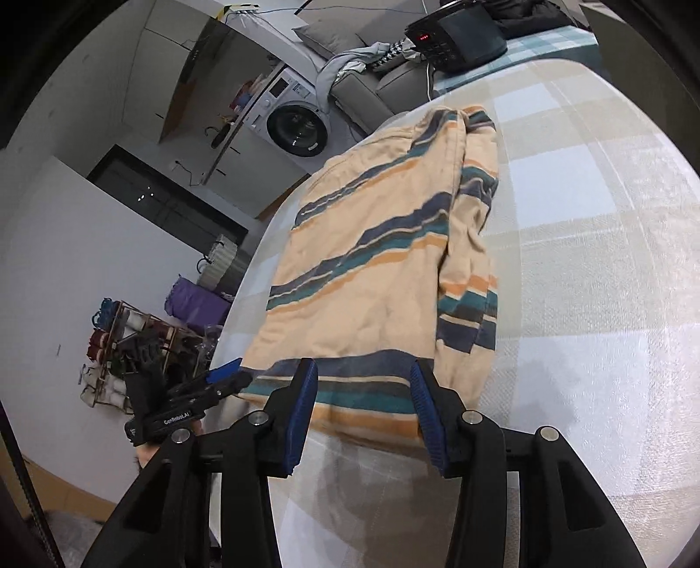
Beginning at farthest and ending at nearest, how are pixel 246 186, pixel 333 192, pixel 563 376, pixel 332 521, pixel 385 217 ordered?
pixel 246 186, pixel 333 192, pixel 385 217, pixel 332 521, pixel 563 376

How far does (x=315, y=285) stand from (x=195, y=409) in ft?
0.687

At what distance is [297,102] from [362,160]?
1670 millimetres

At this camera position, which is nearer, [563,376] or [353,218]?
[563,376]

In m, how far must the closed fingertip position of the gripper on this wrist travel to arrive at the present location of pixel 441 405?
0.052

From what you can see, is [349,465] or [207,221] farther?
[207,221]

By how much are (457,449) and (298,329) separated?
7.83 inches

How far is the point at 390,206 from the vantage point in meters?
0.232

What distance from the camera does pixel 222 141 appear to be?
6.378ft

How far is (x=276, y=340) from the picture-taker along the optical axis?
10.61 inches

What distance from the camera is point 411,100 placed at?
119.3cm

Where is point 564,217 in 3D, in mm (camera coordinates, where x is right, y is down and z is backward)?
(136, -54, -133)

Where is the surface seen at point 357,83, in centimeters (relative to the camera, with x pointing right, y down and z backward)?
(-0.9, -116.4, -111.1)

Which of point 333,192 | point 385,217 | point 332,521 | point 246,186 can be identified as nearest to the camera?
point 332,521

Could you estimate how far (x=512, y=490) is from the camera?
0.286 ft

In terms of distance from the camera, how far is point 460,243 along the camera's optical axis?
0.567ft

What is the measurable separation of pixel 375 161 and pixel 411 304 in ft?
0.743

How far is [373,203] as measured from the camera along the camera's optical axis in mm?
258

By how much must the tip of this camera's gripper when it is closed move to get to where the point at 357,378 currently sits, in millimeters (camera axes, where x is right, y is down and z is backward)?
(-2, 14, -35)

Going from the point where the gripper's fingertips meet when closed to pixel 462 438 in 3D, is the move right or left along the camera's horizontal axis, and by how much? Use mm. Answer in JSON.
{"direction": "right", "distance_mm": 31}

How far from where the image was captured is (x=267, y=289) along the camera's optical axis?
41.0cm

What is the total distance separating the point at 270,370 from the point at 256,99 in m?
2.079

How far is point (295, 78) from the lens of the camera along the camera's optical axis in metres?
1.278

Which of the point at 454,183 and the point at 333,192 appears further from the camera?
the point at 333,192

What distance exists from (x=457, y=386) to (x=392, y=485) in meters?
0.076

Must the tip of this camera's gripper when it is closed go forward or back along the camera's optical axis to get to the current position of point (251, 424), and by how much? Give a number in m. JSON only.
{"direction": "back", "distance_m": 0.055}

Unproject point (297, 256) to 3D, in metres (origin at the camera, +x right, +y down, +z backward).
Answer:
(-0.076, -0.052, -0.323)
